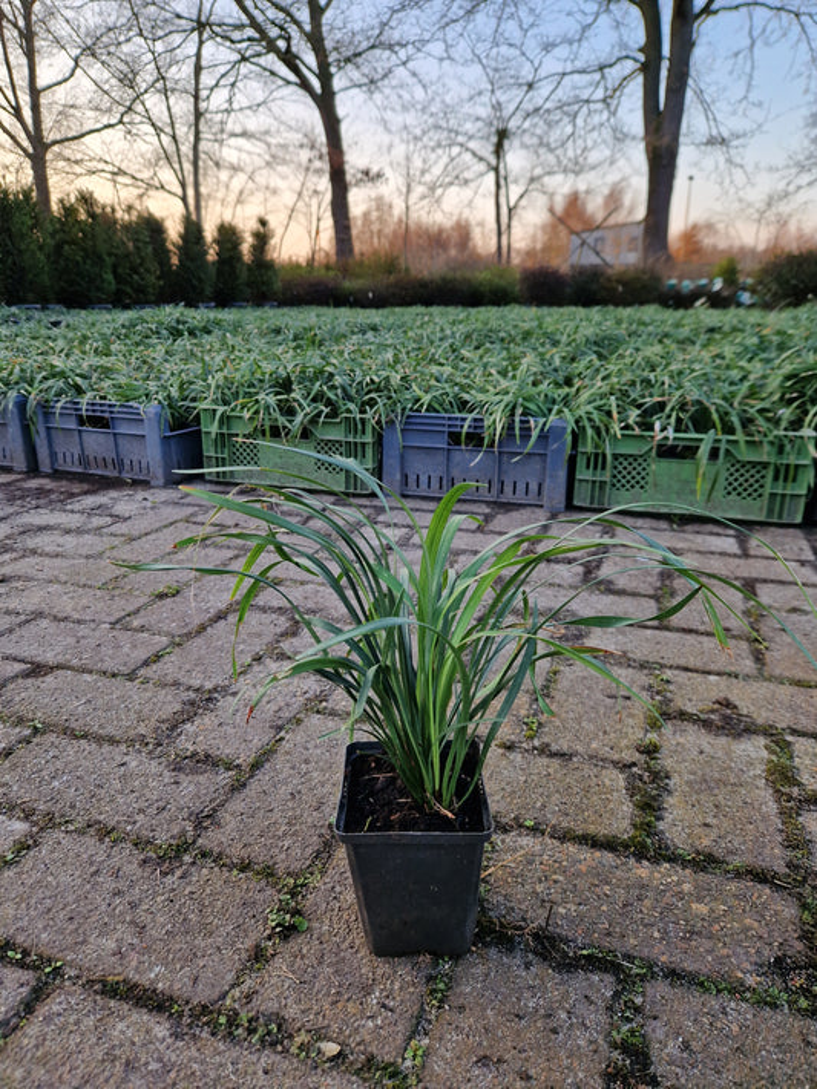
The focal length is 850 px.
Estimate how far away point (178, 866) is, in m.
0.651
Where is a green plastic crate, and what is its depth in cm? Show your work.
Location: (681, 481)
Opposite edges: (577, 469), (810, 481)
Size in pixels = √((810 - 577)² + (481 - 469)²) = 233 px
Real size ≈ 37.3 cm
Depth = focal length × real size / size in pixels = 850 × 37.3 / 233 = 136.1 cm
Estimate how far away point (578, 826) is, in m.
0.689
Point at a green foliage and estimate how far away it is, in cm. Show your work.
Location: (433, 616)
Opposite edges: (138, 565), (722, 644)
Size in pixels = √((722 - 138)² + (644 - 565)²) = 589 px
Real size ≈ 40.3 cm
Depth = focal length × real size / size in pixels = 850 × 40.3 / 589 = 58.2 cm
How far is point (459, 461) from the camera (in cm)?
148.2
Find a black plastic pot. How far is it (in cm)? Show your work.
Location: (414, 879)
Opposite edges: (347, 748), (454, 954)
Size in pixels = √((454 - 347)² + (954 - 748)²) = 232 px
Real size ≈ 15.4 cm
Depth = focal length × real size / size in pixels = 850 × 15.4 / 232 = 56.4 cm
